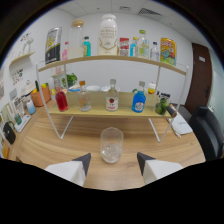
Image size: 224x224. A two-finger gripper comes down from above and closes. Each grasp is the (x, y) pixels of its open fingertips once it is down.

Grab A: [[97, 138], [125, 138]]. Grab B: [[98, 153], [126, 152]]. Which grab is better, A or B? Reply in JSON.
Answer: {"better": "A", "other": "slips"}

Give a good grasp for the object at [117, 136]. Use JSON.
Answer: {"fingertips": [[97, 141], [126, 142]]}

